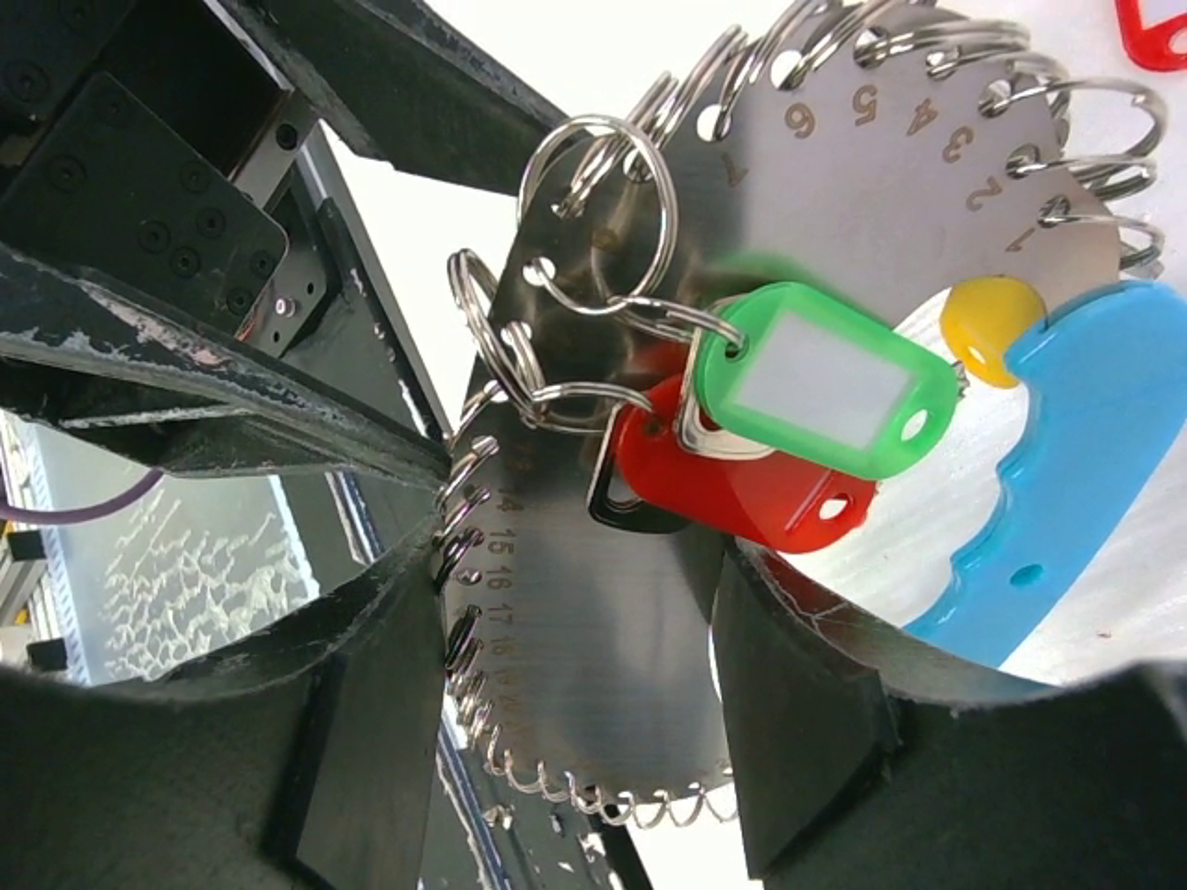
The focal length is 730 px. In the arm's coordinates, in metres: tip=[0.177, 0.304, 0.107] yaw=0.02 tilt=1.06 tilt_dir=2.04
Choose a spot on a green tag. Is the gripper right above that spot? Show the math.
Green tag: at (826, 388)
Going straight down, the gripper lands at: (771, 505)
Offset right in the picture: about 0.057 m
Offset up in the picture: about 0.025 m
Picture right, in the arm's axes = (cos(yaw), sin(yaw)) = (cos(0.02), sin(0.02)) = (1.000, 0.020)
Picture up, in the arm's axes = (-sin(yaw), cos(yaw)) = (-0.020, 1.000)
Move = offset right * picture right + offset up * picture up = 0.057 * (1.000, 0.020) + 0.025 * (-0.020, 1.000) = (0.057, 0.026) m
New position = tip + move = (0.177, 0.304) + (0.057, 0.026) = (0.234, 0.330) m
Distance to move = sqrt(0.057^2 + 0.026^2) = 0.063 m
Lined up (within 0.02 m)? 0.063 >= 0.02, so no
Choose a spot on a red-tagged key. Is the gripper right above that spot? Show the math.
Red-tagged key: at (781, 501)
Going straight down, the gripper lands at: (771, 505)
Offset right in the picture: about 0.046 m
Offset up in the picture: about 0.008 m
Picture right, in the arm's axes = (cos(yaw), sin(yaw)) = (cos(0.02), sin(0.02)) = (1.000, 0.020)
Picture up, in the arm's axes = (-sin(yaw), cos(yaw)) = (-0.020, 1.000)
Move = offset right * picture right + offset up * picture up = 0.046 * (1.000, 0.020) + 0.008 * (-0.020, 1.000) = (0.046, 0.009) m
New position = tip + move = (0.177, 0.304) + (0.046, 0.009) = (0.223, 0.313) m
Distance to move = sqrt(0.046^2 + 0.009^2) = 0.047 m
Lined up (within 0.02 m)? 0.047 >= 0.02, so no
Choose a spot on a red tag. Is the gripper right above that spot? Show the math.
Red tag: at (1147, 41)
Going straight down, the gripper lands at: (771, 505)
Offset right in the picture: about 0.094 m
Offset up in the picture: about 0.111 m
Picture right, in the arm's axes = (cos(yaw), sin(yaw)) = (cos(0.02), sin(0.02)) = (1.000, 0.020)
Picture up, in the arm's axes = (-sin(yaw), cos(yaw)) = (-0.020, 1.000)
Move = offset right * picture right + offset up * picture up = 0.094 * (1.000, 0.020) + 0.111 * (-0.020, 1.000) = (0.092, 0.113) m
New position = tip + move = (0.177, 0.304) + (0.092, 0.113) = (0.269, 0.417) m
Distance to move = sqrt(0.092^2 + 0.113^2) = 0.146 m
Lined up (within 0.02 m)? 0.146 >= 0.02, so no
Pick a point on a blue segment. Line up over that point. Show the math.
Blue segment: at (1102, 369)
Going straight down, the gripper lands at: (771, 505)
Offset right in the picture: about 0.089 m
Offset up in the picture: about 0.028 m
Picture right, in the arm's axes = (cos(yaw), sin(yaw)) = (cos(0.02), sin(0.02)) = (1.000, 0.020)
Picture up, in the arm's axes = (-sin(yaw), cos(yaw)) = (-0.020, 1.000)
Move = offset right * picture right + offset up * picture up = 0.089 * (1.000, 0.020) + 0.028 * (-0.020, 1.000) = (0.088, 0.030) m
New position = tip + move = (0.177, 0.304) + (0.088, 0.030) = (0.265, 0.334) m
Distance to move = sqrt(0.088^2 + 0.030^2) = 0.093 m
Lined up to begin with (within 0.02 m)? 0.093 >= 0.02, so no
